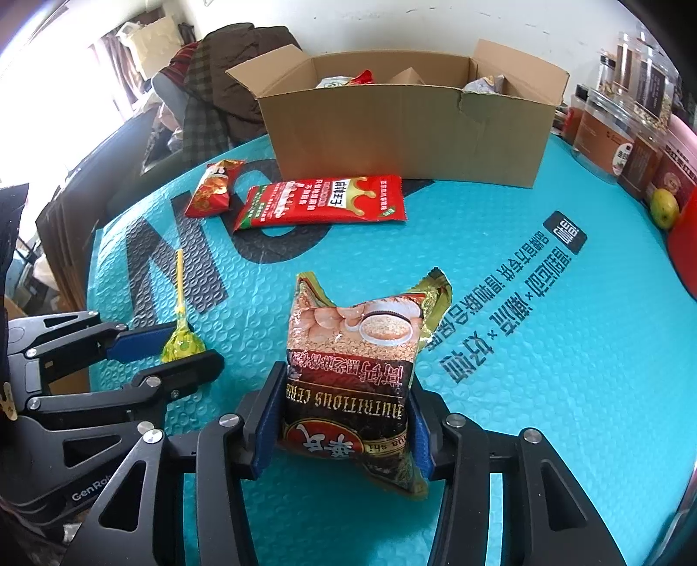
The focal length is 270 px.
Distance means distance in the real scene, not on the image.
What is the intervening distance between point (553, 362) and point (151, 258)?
0.309 meters

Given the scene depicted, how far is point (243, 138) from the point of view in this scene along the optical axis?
613 mm

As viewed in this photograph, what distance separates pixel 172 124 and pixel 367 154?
1.575m

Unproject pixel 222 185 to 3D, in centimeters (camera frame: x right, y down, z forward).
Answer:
(-10.4, -9.6, 19.9)

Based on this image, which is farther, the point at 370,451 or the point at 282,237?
the point at 282,237

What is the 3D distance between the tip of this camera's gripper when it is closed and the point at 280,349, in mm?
37

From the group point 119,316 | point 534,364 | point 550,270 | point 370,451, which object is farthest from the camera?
point 119,316

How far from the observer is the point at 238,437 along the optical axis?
0.069 metres

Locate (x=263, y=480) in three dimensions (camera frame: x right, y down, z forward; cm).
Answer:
(-3.8, 8.8, 10.3)

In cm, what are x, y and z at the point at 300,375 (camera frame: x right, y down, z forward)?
(-1.6, 2.8, 9.4)

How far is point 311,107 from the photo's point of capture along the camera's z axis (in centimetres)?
15.0

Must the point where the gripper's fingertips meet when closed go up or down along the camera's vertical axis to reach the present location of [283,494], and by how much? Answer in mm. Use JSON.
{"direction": "down", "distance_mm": 56}

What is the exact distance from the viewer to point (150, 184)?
0.677 metres

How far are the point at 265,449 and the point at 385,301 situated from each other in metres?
0.068

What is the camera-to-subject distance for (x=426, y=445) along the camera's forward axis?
0.226 ft

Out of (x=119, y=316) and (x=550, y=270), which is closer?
(x=550, y=270)

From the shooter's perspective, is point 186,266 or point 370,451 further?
point 186,266

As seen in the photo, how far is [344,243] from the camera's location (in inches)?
6.78

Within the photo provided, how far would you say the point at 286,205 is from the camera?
7.41 inches

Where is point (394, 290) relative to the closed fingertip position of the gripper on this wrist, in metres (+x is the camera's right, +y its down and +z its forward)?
(0.027, -0.040, 0.020)

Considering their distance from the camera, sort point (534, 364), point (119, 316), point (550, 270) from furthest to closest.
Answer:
point (119, 316)
point (550, 270)
point (534, 364)

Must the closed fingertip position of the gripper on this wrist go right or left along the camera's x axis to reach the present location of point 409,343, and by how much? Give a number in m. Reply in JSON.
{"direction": "right", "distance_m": 0.022}

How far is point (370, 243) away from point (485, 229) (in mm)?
82

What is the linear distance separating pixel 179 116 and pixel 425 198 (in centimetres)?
73.8

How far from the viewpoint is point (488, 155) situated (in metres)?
0.167

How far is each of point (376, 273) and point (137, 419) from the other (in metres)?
0.144

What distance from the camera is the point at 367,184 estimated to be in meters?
0.193
